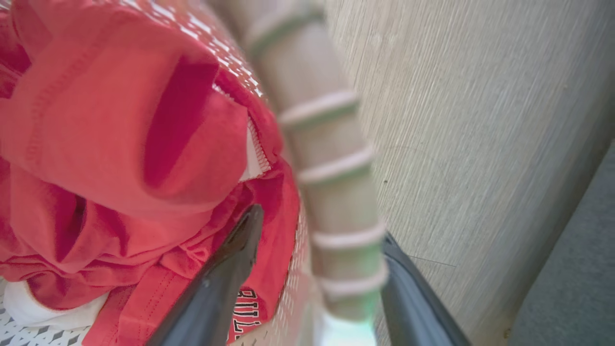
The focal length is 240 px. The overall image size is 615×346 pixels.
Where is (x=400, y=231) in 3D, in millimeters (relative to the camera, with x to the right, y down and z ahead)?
(70, 45, 176)

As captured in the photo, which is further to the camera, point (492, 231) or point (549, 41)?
point (492, 231)

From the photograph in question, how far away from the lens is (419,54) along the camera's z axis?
0.145 m

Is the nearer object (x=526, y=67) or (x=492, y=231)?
(x=526, y=67)

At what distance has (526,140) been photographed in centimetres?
15.0

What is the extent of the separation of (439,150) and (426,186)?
0.026m

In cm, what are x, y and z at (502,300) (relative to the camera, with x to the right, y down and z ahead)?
(15.4, 10.2, 18.0)

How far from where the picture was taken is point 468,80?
0.145 meters

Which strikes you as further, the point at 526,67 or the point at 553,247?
the point at 553,247

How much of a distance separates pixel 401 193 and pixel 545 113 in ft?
0.332

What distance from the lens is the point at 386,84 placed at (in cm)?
15.1

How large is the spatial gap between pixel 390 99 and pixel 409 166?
4.7cm

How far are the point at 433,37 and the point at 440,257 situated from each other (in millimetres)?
152

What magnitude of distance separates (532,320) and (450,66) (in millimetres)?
189

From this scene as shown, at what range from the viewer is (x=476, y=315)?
0.186 m

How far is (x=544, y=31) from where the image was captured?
13.3 cm

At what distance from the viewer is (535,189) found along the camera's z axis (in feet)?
0.514

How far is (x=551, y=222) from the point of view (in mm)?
161

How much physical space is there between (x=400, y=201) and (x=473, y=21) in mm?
119

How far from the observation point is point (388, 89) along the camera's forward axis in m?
0.151

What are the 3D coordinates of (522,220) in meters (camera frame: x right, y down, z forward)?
(0.152, 0.035, 0.163)
